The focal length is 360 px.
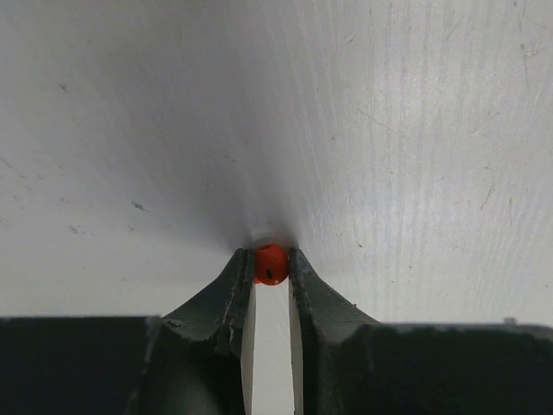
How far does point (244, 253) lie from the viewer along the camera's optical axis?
0.13 meters

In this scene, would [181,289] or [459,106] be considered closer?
[459,106]

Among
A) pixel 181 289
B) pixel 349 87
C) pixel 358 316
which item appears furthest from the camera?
pixel 181 289

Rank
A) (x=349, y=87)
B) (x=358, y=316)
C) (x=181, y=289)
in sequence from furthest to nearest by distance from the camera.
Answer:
1. (x=181, y=289)
2. (x=349, y=87)
3. (x=358, y=316)

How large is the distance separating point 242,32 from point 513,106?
0.08m

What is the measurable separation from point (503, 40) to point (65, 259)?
0.18 metres

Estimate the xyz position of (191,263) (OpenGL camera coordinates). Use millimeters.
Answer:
(-38, -25, -157)

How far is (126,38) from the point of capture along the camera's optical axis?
0.10 m

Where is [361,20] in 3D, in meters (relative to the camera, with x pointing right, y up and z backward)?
(0.022, 0.048, -0.091)

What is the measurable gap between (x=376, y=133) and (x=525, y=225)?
0.07 m

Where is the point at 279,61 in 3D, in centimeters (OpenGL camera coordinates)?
(0.1, 4.1, -9.9)

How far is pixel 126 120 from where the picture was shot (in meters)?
0.11

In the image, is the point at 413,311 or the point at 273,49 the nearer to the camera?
the point at 273,49

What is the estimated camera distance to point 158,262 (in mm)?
159

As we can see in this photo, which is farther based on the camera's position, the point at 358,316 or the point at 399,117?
the point at 399,117

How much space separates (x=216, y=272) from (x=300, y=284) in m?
0.07

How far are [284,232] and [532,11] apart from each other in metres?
0.10

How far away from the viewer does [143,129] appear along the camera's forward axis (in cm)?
11.5

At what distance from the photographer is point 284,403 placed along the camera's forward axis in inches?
10.11

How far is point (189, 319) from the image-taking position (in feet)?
0.24

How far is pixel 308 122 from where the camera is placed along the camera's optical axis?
110 mm

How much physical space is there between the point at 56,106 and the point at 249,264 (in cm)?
8.0

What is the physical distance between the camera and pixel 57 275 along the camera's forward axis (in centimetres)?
16.9
